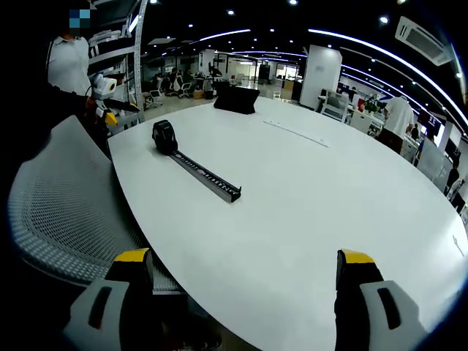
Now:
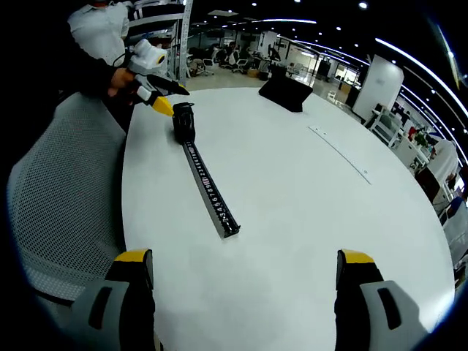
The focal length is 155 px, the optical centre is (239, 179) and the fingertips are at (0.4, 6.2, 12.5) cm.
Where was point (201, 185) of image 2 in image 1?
[198, 174]
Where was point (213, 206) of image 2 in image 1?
[214, 184]
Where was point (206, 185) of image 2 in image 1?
[202, 173]
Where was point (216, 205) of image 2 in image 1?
[216, 182]
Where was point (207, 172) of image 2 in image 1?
[199, 165]
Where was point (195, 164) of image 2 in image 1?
[186, 164]
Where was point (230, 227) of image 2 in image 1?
[233, 192]
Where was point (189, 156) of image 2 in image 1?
[179, 161]
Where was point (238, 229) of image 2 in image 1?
[239, 193]
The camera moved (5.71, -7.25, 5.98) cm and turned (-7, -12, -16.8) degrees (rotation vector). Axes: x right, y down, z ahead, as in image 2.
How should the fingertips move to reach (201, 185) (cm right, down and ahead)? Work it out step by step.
Match in image 1: (198, 174)
Lens distortion: small
Without the rotation = (198, 174) rotated by (7, 12, 16.8) degrees = (236, 149)
Disparity in y = 149 - 185 = -36 px
Pixels from centre = 149 - 179 = -30 px
Depth = (focal length * move down - pixels from centre * move ahead) / disparity = (155 * (-7.25) - (-30) * 5.98) / (-36) = (-1123.75 - (-179.4)) / (-36) = -944.35 / (-36) = 26.2 cm
Right of the camera: about -6.6 cm
Down from the camera: about 1.0 cm
From the fingertips = (right, down, depth) - fingertips = (-6.6, 1.0, 26.2) - (0.4, 6.2, 12.5) = (-7.0, -5.2, 13.7) cm
Would the fingertips close on that exact spot? no
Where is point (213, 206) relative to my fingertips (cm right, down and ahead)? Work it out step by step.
Match in image 1: (214, 184)
Lens distortion: small
Without the rotation = (214, 184) rotated by (7, 12, 16.8) degrees = (249, 163)
Disparity in y = 163 - 206 = -43 px
Pixels from centre = 163 - 179 = -16 px
Depth = (focal length * move down - pixels from centre * move ahead) / disparity = (155 * (-7.25) - (-16) * 5.98) / (-43) = (-1123.75 - (-95.68)) / (-43) = -1028.07 / (-43) = 23.9 cm
Right of the camera = (x - centre x) * depth / focal length = (213 - 239) * 23.9 / 155 = -4.0 cm
Down from the camera = (y - centre y) * depth / focal length = (206 - 179) * 23.9 / 155 = 4.2 cm
From the fingertips = (right, down, depth) - fingertips = (-4.0, 4.2, 23.9) - (0.4, 6.2, 12.5) = (-4.4, -2.0, 11.4) cm
Would the fingertips close on that exact spot? no
